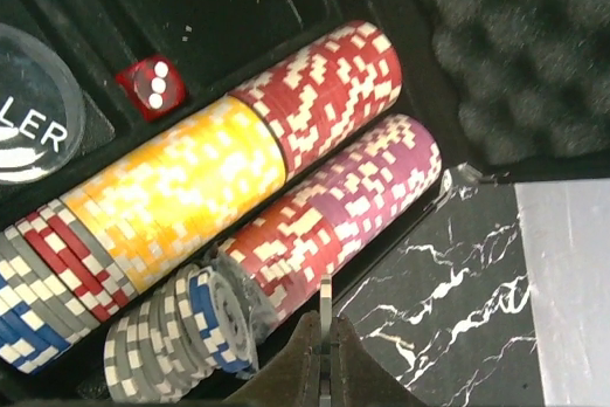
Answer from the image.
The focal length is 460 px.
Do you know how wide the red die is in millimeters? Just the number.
19
